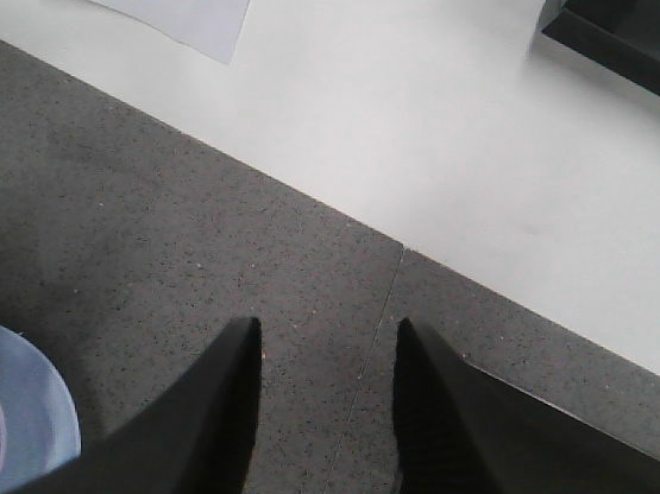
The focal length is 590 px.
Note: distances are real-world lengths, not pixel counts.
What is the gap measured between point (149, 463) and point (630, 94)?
1.573ft

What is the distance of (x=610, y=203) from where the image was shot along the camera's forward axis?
52.4 cm

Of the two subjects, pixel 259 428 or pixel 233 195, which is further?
pixel 233 195

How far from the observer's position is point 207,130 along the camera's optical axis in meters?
0.618

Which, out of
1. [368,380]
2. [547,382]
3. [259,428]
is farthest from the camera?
[547,382]

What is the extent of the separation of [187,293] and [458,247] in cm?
28.1

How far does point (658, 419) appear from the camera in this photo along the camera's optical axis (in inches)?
24.48

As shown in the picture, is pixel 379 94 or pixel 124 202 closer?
pixel 379 94

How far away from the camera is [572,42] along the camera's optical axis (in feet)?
1.206

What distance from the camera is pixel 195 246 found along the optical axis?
1.849ft

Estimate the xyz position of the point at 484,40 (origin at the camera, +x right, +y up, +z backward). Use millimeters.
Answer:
(122, 162, -456)

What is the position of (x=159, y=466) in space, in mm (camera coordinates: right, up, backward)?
(-19, -25, -68)

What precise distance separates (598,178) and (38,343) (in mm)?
480

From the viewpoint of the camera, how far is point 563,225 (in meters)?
0.557

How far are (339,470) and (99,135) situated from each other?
0.396 metres

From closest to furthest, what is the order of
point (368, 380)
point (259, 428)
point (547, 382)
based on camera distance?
point (259, 428) → point (368, 380) → point (547, 382)

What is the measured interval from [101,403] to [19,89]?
342mm

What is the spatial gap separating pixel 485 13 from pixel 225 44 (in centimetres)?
23.3

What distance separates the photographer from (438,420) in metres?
0.087

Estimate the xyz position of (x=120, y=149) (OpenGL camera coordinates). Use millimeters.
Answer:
(-211, 99, -599)

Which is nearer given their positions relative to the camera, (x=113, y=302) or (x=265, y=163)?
(x=113, y=302)

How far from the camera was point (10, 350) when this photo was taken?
0.437 metres

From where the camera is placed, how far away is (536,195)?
21.37 inches
